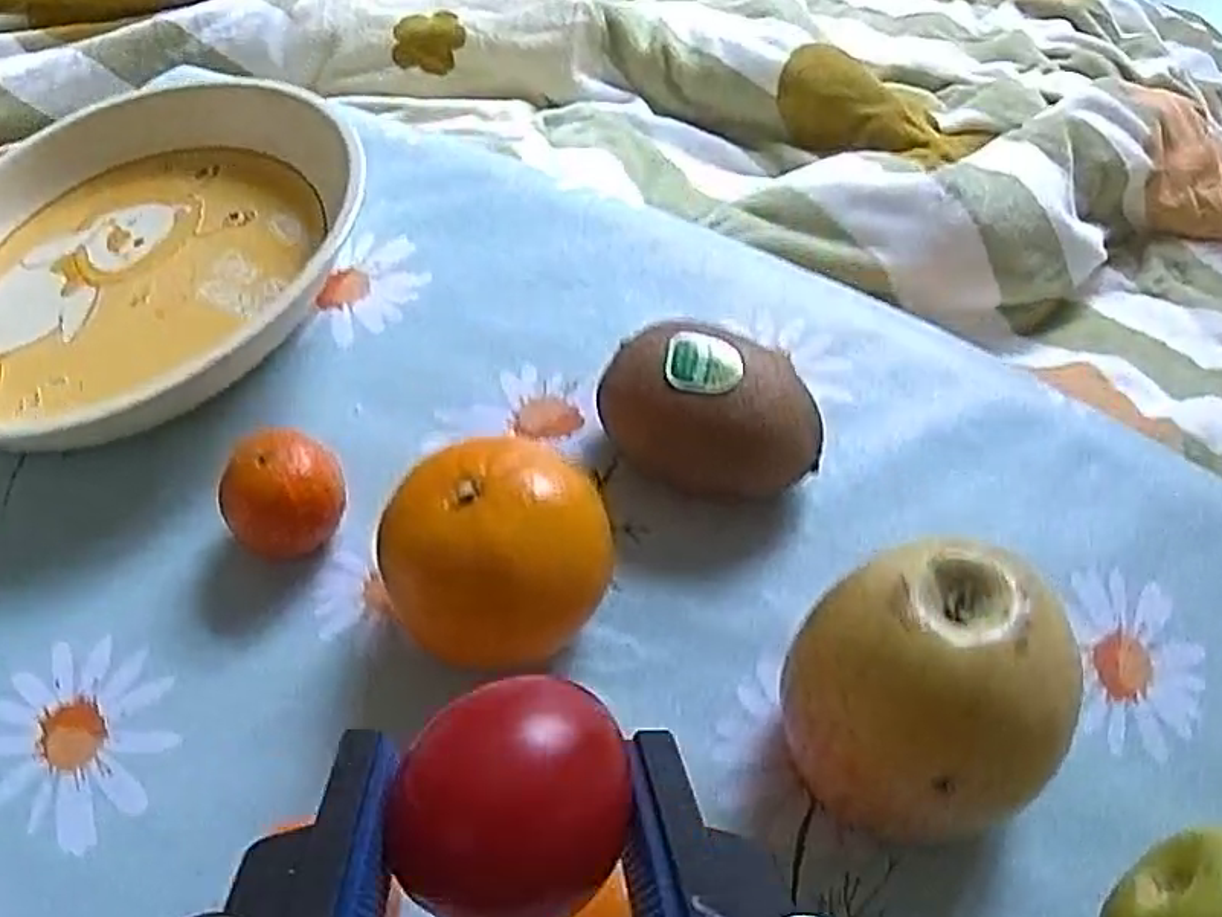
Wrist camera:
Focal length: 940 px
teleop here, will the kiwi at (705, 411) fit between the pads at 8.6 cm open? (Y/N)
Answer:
Y
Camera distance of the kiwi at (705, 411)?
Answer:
About 24.8 cm from the camera.
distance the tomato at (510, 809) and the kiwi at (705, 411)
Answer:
It's about 16.8 cm.
